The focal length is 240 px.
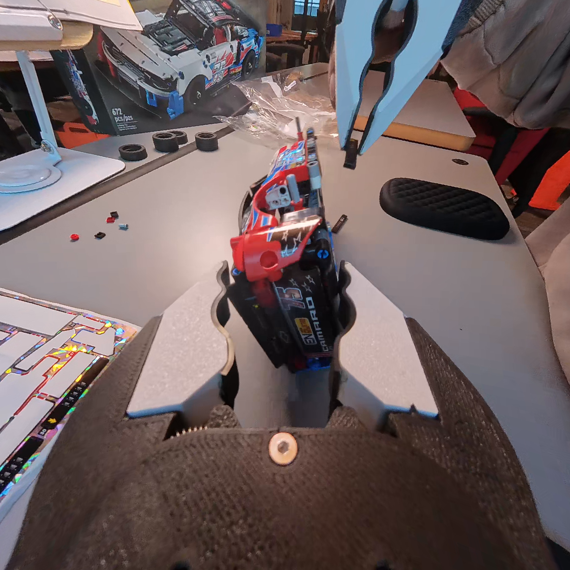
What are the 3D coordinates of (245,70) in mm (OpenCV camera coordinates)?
(-94, -512, 570)

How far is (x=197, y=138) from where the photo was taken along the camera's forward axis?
0.465m

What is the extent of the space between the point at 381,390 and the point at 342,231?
287 mm

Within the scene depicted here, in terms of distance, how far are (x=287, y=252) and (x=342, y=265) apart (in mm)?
36

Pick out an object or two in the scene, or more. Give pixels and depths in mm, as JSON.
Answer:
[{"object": "grey table", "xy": [154, 246], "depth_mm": 276}, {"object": "plastic bag", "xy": [277, 104], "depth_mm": 526}, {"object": "foil sticker sheet", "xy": [46, 354], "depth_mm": 179}, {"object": "strip", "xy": [349, 158], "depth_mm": 166}]

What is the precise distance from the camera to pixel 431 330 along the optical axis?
0.228 m

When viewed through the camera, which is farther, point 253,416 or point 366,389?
point 253,416

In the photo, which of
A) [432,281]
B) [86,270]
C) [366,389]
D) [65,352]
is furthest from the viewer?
[432,281]

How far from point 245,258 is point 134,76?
57.9cm

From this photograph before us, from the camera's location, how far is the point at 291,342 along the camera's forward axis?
0.142m

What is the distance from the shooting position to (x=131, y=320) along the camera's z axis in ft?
0.689

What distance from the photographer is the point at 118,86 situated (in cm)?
44.9

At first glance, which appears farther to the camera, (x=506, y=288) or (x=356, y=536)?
(x=506, y=288)

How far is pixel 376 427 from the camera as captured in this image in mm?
66

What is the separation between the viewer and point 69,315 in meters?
0.203

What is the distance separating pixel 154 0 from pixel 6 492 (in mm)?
670

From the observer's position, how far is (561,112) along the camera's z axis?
0.268m

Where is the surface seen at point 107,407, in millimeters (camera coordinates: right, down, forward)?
(-45, 31, 61)
